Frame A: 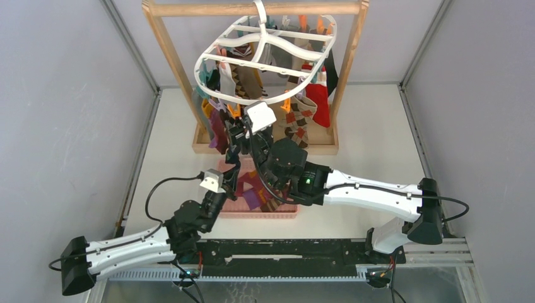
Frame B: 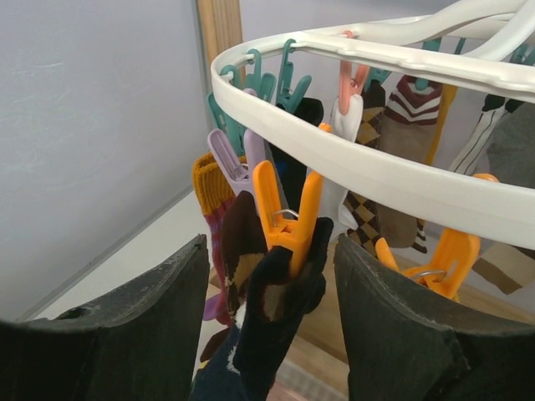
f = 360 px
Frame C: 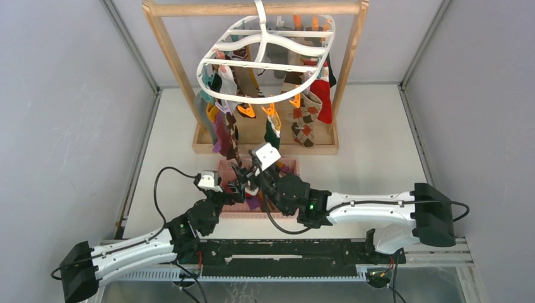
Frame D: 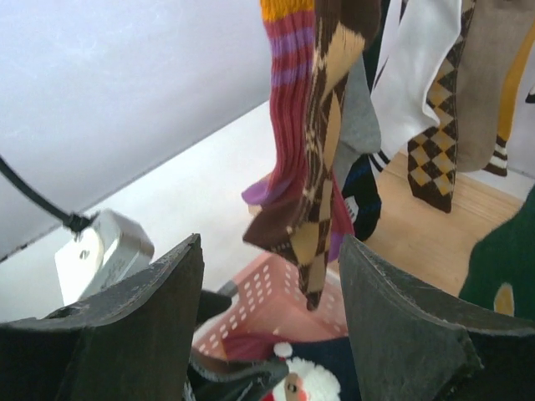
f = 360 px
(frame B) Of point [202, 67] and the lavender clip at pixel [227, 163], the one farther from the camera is point [202, 67].
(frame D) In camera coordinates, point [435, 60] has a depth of 0.329 m.
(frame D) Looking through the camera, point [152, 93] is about 0.674 m away.
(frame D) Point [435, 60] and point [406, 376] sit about 0.330 m from each other.
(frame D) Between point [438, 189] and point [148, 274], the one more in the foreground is point [148, 274].
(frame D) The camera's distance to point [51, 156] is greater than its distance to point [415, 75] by 0.233 m.
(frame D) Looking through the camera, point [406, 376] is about 0.075 m away.
